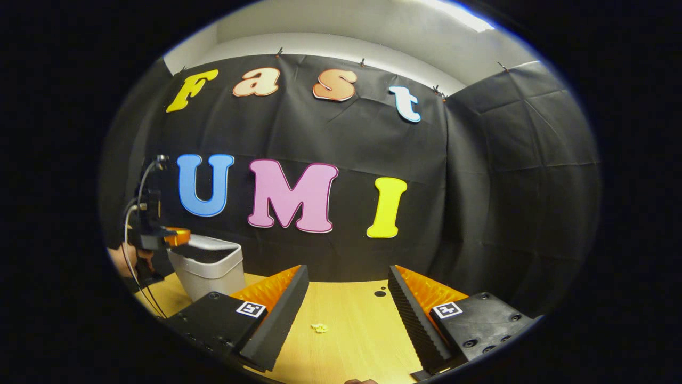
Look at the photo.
quick q: the pale desktop bin located at (209, 272) farther from cam than the wooden table located at (351, 320)? -> nope
Camera distance of the spot at pixel (367, 87)? -> around 70.2 centimetres
Please compute the straight-line distance between the wooden table located at (351, 320) and the pale desktop bin located at (209, 272). -> around 51.2 centimetres
So how far is the spot at pixel (321, 307) from the spot at pixel (457, 133)? -> around 122.7 centimetres
Tell me: the spot at pixel (321, 307) or the spot at pixel (334, 83), which is nearer the camera? -> the spot at pixel (321, 307)
From where the camera is, is the spot at pixel (457, 133) the more distant one compared to the spot at pixel (485, 151)? -> yep
